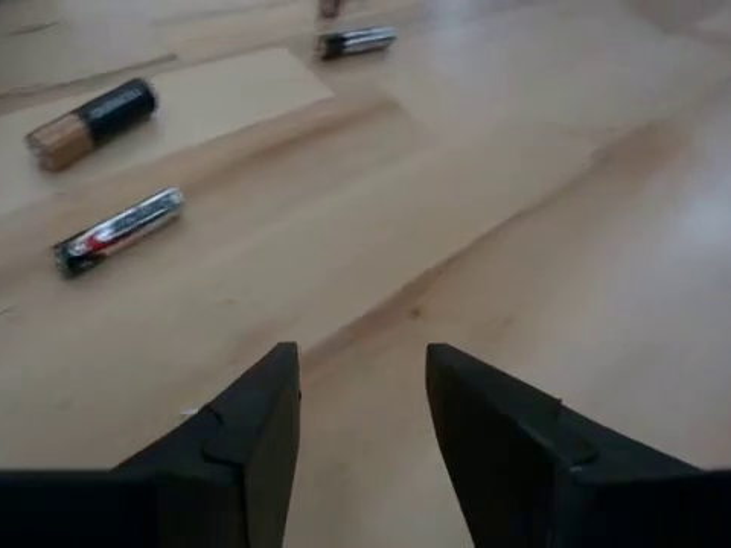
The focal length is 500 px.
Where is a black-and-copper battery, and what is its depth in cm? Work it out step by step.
Pixel: (64, 139)
Edge pixels: (36, 155), (154, 95)
Size in pixels = √((154 − 36)² + (155 − 95)²) = 132 px
Physical size ≈ 4.8 cm
Depth = focal length × physical size / size in pixels = 500 × 4.8 / 132 = 18.2 cm
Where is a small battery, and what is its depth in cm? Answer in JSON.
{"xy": [338, 44], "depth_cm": 23.7}
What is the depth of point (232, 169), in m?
0.19
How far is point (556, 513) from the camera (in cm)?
5.9
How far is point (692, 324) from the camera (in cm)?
19.6
